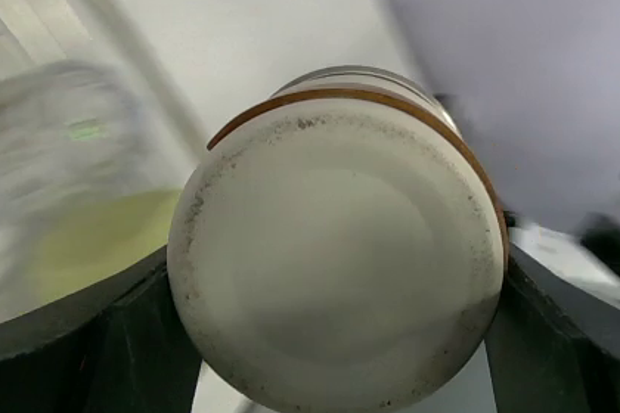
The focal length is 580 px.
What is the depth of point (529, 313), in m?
0.10
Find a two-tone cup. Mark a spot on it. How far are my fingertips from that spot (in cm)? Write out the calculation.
Where the fingertips would meet: pixel (348, 242), depth ~ 14.9 cm
Two-tone cup: pixel (337, 258), depth ~ 10.9 cm
Forward = object depth - fingertip depth = 10.9 - 14.9 = -4.0 cm
Right of the fingertips ~ -0.1 cm
Down from the fingertips ~ -0.2 cm
Distance = sqrt(forward**2 + right**2 + down**2) = sqrt((-4.0)**2 + (-0.1)**2 + (-0.2)**2) = 4.0 cm
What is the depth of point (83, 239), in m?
0.30
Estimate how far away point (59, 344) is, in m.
0.07
